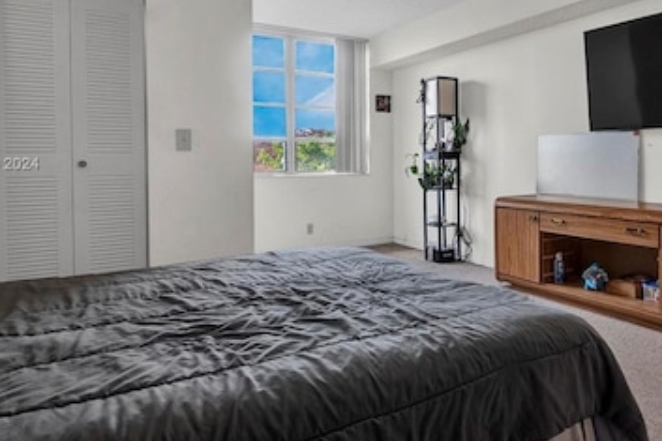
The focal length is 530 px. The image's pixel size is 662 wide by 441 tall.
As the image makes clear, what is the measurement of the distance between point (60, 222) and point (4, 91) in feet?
2.64

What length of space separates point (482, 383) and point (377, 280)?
74cm

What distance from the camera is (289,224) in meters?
5.88

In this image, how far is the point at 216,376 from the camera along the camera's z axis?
3.97 feet

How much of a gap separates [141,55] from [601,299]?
343 cm

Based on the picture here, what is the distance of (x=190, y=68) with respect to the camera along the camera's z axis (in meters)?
3.55

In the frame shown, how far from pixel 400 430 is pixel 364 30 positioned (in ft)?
17.1

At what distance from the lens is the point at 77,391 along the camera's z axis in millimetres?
1165

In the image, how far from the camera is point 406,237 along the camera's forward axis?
6.29 meters

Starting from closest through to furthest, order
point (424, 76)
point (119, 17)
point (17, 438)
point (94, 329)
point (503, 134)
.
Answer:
1. point (17, 438)
2. point (94, 329)
3. point (119, 17)
4. point (503, 134)
5. point (424, 76)

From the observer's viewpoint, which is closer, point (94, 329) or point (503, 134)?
point (94, 329)

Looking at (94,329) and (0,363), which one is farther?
(94,329)

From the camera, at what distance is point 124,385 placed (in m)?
1.18

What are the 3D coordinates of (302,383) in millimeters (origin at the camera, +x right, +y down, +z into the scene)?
(-50, 337, 1162)

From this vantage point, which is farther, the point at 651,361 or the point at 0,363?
the point at 651,361

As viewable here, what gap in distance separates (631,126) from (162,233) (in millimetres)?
3240

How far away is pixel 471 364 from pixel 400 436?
0.26m

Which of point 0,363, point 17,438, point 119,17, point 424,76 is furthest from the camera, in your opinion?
point 424,76

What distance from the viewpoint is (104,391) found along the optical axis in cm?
117

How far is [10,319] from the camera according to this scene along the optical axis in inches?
67.2

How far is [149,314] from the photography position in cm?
172

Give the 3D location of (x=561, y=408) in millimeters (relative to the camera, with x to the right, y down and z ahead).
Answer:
(623, 499, 1396)

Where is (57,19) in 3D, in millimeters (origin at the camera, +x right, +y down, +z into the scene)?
(-1589, -1196, 3227)
